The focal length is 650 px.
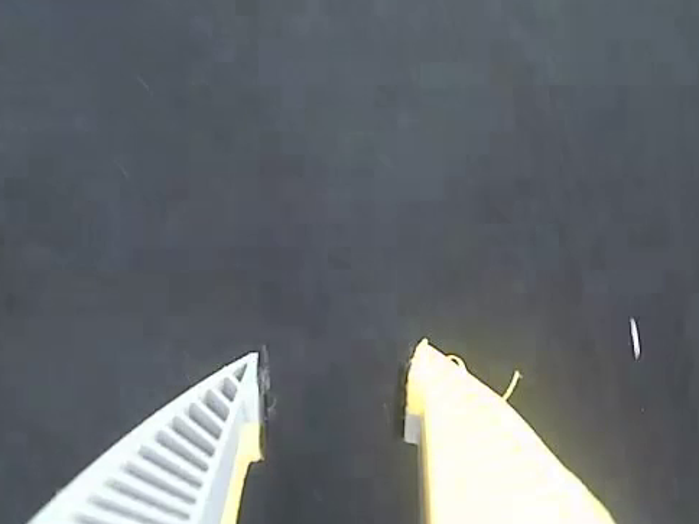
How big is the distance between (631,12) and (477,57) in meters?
0.084

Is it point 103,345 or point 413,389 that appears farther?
point 103,345

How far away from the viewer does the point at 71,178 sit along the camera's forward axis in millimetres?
219

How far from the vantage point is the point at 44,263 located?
8.40 inches

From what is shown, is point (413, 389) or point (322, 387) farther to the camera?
point (322, 387)

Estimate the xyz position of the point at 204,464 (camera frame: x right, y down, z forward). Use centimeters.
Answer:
(-2.2, 3.1, 10.0)

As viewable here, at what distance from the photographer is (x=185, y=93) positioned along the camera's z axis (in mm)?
236

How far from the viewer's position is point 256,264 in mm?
235

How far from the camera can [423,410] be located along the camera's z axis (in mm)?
116

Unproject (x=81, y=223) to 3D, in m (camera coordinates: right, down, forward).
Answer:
(-0.089, -0.013, 0.218)

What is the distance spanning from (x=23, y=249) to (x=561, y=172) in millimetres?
206

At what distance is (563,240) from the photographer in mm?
269

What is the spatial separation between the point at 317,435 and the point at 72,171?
12.3cm

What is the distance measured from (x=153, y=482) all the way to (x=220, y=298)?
137 mm

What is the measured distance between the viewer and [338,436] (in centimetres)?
23.3

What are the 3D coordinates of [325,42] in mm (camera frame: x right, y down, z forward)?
(-9, -85, 255)

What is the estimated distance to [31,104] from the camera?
0.720ft

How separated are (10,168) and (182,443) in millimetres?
152

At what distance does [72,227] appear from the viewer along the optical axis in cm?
21.7

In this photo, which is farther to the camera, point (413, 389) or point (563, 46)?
point (563, 46)

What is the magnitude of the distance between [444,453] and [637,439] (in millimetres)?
199
